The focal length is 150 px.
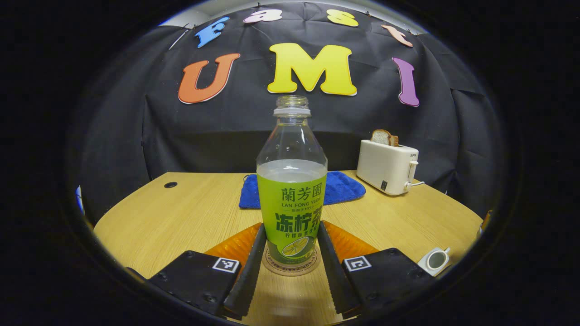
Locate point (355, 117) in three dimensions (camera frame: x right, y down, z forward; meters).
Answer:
(0.247, -0.210, 0.483)

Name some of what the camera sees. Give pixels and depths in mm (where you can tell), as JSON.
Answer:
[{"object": "water bottle", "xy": [292, 181]}, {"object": "coaster", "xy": [291, 268], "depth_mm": 132}, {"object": "table", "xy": [190, 217], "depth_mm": 233}]

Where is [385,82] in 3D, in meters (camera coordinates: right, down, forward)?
(0.425, -0.425, 0.427)

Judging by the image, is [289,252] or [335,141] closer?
[289,252]

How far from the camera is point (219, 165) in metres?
0.511

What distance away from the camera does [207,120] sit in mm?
453

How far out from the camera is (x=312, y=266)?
13.9 cm

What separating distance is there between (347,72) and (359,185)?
1.603 feet

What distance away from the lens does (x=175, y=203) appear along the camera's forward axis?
0.884 ft

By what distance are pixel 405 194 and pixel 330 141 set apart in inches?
13.43

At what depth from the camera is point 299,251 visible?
0.118 metres

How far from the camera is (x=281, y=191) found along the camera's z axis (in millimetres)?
97

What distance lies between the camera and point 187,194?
0.322 meters

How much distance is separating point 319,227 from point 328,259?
4.7cm

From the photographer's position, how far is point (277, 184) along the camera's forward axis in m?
0.096

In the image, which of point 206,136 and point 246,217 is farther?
point 206,136

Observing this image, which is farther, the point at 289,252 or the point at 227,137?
the point at 227,137

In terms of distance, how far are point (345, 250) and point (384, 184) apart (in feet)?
1.154
